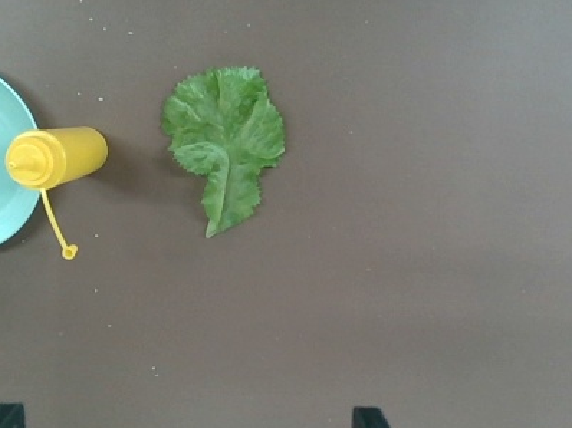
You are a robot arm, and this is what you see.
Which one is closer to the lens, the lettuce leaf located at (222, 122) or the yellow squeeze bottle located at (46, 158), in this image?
The yellow squeeze bottle
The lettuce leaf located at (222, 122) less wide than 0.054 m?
No
